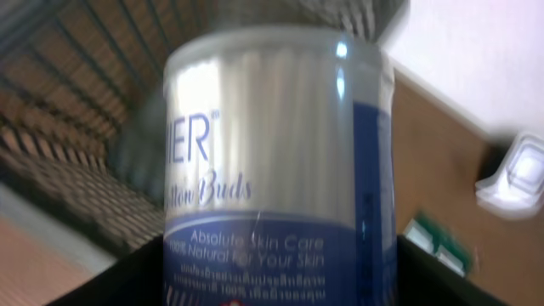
**Question:** how far away is the spot at pixel column 257, row 145 from the camera in this shot
Use inches. No need to be exact.
**Answer:** 3 in

**Question:** Which is nearest the camera out of the spot at pixel column 74, row 148 and the spot at pixel column 215, row 140?
A. the spot at pixel column 74, row 148 B. the spot at pixel column 215, row 140
**Answer:** B

**Question:** Is the spot at pixel column 522, row 108 nearer to the camera than the spot at pixel column 212, row 68, or the other way round?
A. the spot at pixel column 522, row 108 B. the spot at pixel column 212, row 68
**Answer:** B

**Question:** In this photo, does the spot at pixel column 325, row 59 lie less than 5.1 in from the point the shot was taken from?
A. Yes B. No
**Answer:** A

**Question:** Roughly how far is the spot at pixel column 251, row 273 from the spot at pixel column 522, row 108 in the actual scene?
A. 26 in B. 39 in
**Answer:** A

**Question:** the spot at pixel column 251, row 273 further than 1 in from cam
A. Yes B. No
**Answer:** A

